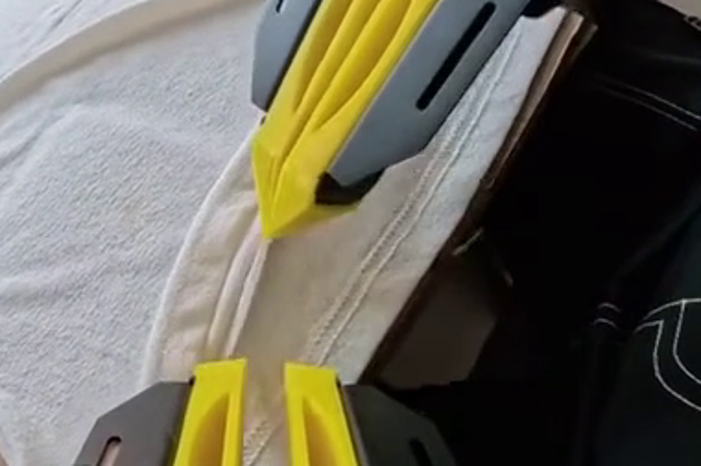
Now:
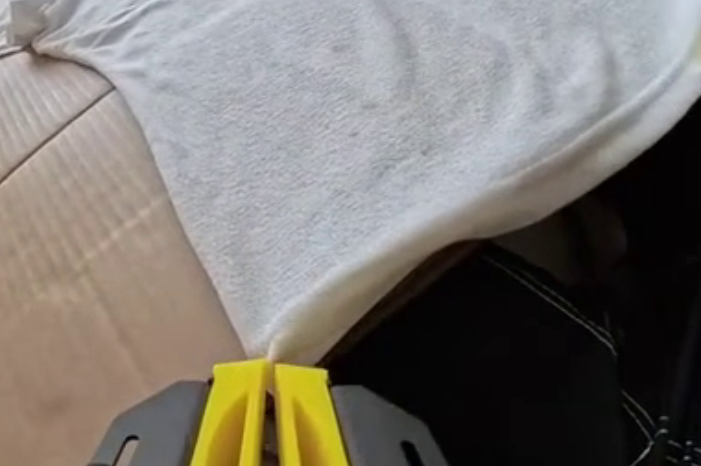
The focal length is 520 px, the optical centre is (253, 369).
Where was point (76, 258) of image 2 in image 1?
out of view
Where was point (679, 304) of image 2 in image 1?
[574, 443]
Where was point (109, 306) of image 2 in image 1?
out of view
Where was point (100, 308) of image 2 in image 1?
out of view
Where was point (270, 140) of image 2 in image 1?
[65, 397]
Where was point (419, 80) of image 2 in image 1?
[206, 273]
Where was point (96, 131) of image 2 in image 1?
out of view
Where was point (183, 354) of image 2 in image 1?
out of view
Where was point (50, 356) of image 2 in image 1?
out of view
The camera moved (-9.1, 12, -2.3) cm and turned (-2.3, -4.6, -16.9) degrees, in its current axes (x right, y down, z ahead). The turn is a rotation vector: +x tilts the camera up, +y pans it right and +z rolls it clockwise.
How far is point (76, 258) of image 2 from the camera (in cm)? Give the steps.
Same point in image 1: out of view, so can't triangulate
Depth ≈ 33.3 cm
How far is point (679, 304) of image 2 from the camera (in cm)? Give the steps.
Same point in image 1: (574, 443)
Lens distortion: too large to triangulate
Depth ≈ 25.6 cm
